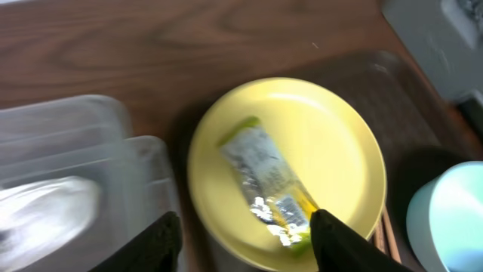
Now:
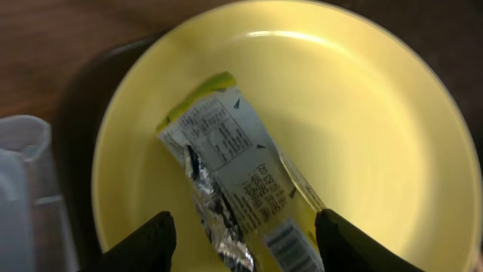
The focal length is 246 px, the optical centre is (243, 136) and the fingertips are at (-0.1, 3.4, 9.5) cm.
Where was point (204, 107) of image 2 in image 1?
[244, 136]
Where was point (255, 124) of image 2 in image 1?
[270, 145]
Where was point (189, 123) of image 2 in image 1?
[237, 144]
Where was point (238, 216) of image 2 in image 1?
[263, 190]
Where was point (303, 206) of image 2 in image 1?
[295, 189]
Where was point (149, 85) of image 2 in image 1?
[215, 121]
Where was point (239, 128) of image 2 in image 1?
[263, 147]
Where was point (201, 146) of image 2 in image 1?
[243, 155]
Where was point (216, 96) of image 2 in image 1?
[249, 129]
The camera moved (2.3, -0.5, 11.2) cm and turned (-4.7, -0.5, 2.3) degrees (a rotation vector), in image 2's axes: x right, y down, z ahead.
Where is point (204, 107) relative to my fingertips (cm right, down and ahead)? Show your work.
Match in image 1: (244, 136)
Lens distortion: small
Corrected for the turn = (244, 136) rotated by (4.7, 0.5, -2.3) degrees = (246, 116)
Parallax in x = 246 − 204 = 42 px
Pixels from centre = 246 − 243 = 3 px
Depth = (focal length × move right − pixels from centre × move ahead) ÷ parallax = (246 × 2.3 − 3 × 11.2) ÷ 42 = (565.8 − 33.6) ÷ 42 = 532.2 ÷ 42 = 12.7 cm
Right of the camera = (x − centre x) × depth ÷ focal length = (204 − 243) × 12.7 ÷ 246 = -2.0 cm
Down from the camera = (y − centre y) × depth ÷ focal length = (107 − 136) × 12.7 ÷ 246 = -1.5 cm
Offset = (right, down, depth) − fingertips = (-2.0, -1.5, 12.7) − (-0.1, 3.4, 9.5) = (-1.9, -4.9, 3.2) cm
If I closed now, would that point be between the fingertips? no
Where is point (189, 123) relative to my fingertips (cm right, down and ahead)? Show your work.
Match in image 1: (237, 144)
Lens distortion: small
Corrected for the turn = (237, 144) rotated by (4.7, 0.5, -2.3) degrees = (239, 124)
Parallax in x = 239 − 189 = 50 px
Pixels from centre = 239 − 243 = -4 px
Depth = (focal length × move right − pixels from centre × move ahead) ÷ parallax = (246 × 2.3 − (-4) × 11.2) ÷ 50 = (565.8 − (-44.8)) ÷ 50 = 610.6 ÷ 50 = 12.2 cm
Right of the camera = (x − centre x) × depth ÷ focal length = (189 − 243) × 12.2 ÷ 246 = -2.7 cm
Down from the camera = (y − centre y) × depth ÷ focal length = (123 − 136) × 12.2 ÷ 246 = -0.6 cm
Offset = (right, down, depth) − fingertips = (-2.7, -0.6, 12.2) − (-0.1, 3.4, 9.5) = (-2.6, -4.0, 2.7) cm
If I closed now, would that point be between the fingertips? no
